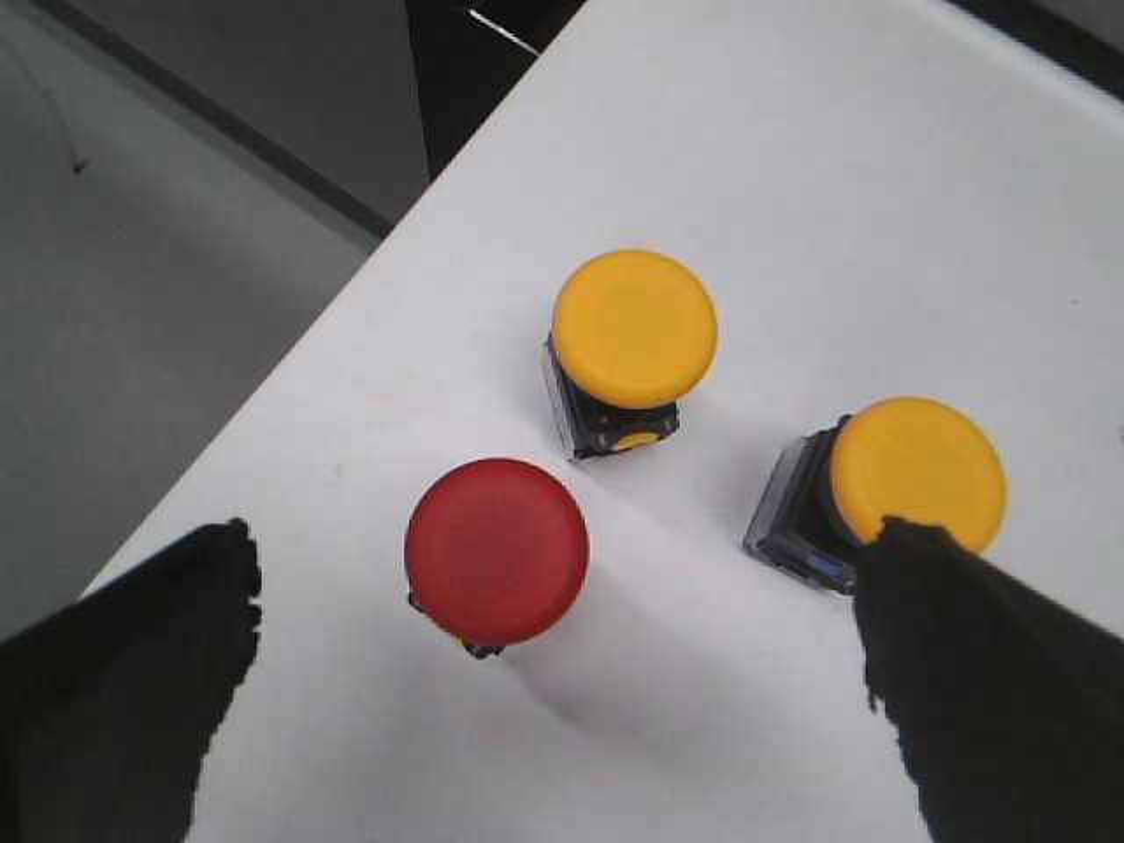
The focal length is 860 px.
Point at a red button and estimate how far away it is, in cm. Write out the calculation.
Position in the image: (497, 543)
Edges: (497, 459), (497, 645)
Size in pixels = 645 - 459 = 186 px
Real size: about 3.8 cm
Depth = focal length * real size / size in pixels = 860 * 3.8 / 186 = 17.6 cm
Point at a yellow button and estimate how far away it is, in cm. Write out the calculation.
Position in the image: (634, 332)
Edges: (552, 329), (715, 329)
Size in pixels = 715 - 552 = 163 px
Real size: about 3.7 cm
Depth = focal length * real size / size in pixels = 860 * 3.7 / 163 = 19.5 cm
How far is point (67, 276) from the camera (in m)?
1.022
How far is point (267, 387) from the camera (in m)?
0.259
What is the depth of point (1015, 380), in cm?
28.0
